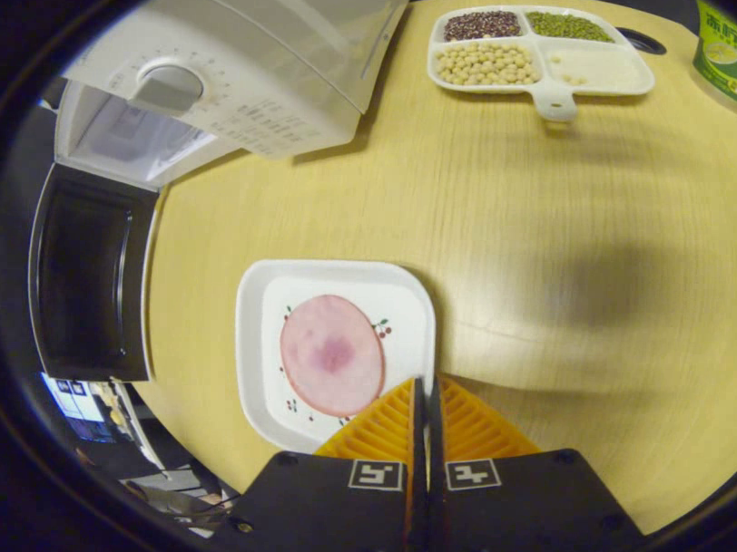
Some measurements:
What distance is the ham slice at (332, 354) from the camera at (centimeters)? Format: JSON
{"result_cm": 17.6}
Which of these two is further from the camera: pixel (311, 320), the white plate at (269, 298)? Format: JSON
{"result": "white plate at (269, 298)"}
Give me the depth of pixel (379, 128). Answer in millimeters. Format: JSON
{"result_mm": 186}
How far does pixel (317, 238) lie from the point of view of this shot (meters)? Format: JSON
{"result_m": 0.202}
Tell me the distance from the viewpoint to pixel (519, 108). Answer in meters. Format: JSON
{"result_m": 0.135}
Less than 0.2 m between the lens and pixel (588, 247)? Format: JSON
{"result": true}
